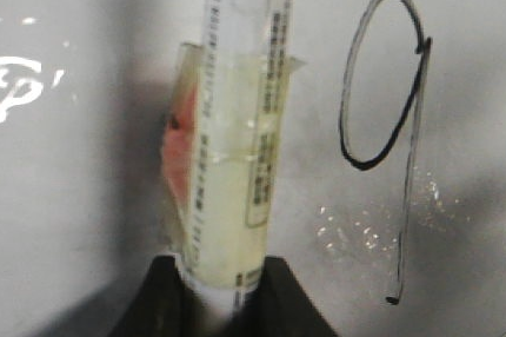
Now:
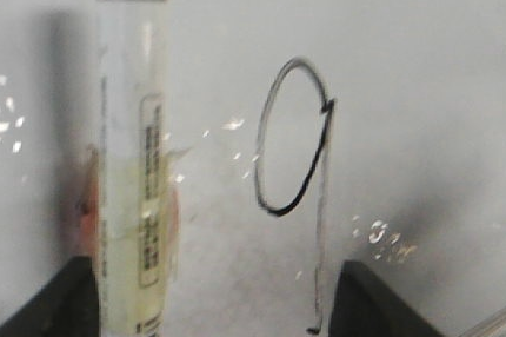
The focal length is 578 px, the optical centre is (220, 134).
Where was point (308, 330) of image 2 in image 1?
[387, 299]
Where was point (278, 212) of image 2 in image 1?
[363, 165]
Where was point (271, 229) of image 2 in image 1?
[354, 184]
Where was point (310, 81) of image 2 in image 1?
[405, 14]
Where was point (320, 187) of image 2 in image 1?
[410, 140]
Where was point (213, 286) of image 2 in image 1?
[288, 245]
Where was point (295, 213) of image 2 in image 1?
[382, 168]
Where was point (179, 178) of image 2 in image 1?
hidden
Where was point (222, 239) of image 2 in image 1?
[301, 192]
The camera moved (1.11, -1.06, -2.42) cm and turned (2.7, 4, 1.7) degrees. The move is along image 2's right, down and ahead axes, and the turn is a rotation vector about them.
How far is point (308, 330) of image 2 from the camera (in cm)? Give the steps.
In image 1: (387, 299)
Lens distortion: small
With the camera's turn undone = (387, 299) rotated by (-2.7, -4, -1.7) degrees = (351, 321)
Shift in x = 351 - 308 = 43 px
Pixels from centre = 351 - 220 = 131 px
Depth = (focal length * move right - pixels from centre * move ahead) / shift = (578 * 1.11 - 131 * (-2.42)) / 43 = (641.58 - (-317.02)) / 43 = 958.6 / 43 = 22.3 cm
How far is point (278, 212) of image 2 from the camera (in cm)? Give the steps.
In image 1: (363, 165)
Lens distortion: small
With the camera's turn undone = (363, 165) rotated by (-2.7, -4, -1.7) degrees = (322, 188)
Shift in x = 322 - 278 = 44 px
Pixels from centre = 322 - 220 = 102 px
Depth = (focal length * move right - pixels from centre * move ahead) / shift = (578 * 1.11 - 102 * (-2.42)) / 44 = (641.58 - (-246.84)) / 44 = 888.42 / 44 = 20.2 cm
